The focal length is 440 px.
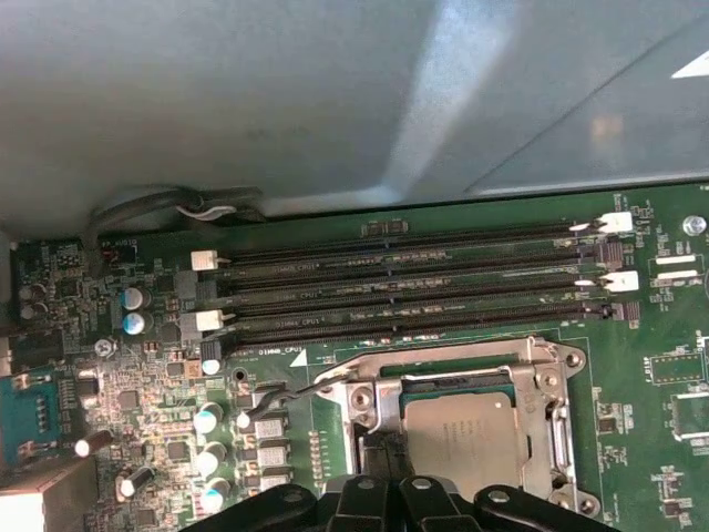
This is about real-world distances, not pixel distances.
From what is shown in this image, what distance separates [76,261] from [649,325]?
8.67 inches

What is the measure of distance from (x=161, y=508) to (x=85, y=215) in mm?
111

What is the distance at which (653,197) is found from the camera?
0.547 feet

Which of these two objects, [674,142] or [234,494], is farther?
[234,494]

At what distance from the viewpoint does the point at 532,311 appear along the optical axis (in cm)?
16.3

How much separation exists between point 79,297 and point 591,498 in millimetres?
209

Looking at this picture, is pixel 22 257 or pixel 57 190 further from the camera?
pixel 22 257

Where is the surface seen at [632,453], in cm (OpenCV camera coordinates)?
(10.6, 7.0, 16.6)

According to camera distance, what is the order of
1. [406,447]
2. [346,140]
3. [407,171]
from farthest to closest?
[406,447], [407,171], [346,140]

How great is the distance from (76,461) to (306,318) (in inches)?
3.80

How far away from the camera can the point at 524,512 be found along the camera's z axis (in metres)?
0.10

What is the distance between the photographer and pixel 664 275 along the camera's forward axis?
16.6 cm

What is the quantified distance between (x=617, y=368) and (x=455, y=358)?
6.3 centimetres

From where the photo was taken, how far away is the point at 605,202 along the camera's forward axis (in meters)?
0.17

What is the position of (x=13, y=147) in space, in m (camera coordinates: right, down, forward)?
(-0.065, -0.023, 0.082)

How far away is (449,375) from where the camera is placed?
0.16 meters

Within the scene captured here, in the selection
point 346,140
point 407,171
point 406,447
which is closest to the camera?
point 346,140

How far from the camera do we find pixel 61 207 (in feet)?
0.41

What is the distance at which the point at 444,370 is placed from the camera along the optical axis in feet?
0.54

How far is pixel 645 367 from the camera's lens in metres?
0.17

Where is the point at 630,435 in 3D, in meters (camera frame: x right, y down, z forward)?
(0.105, 0.063, 0.166)

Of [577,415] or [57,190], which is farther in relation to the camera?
[577,415]

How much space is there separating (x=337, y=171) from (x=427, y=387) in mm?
86
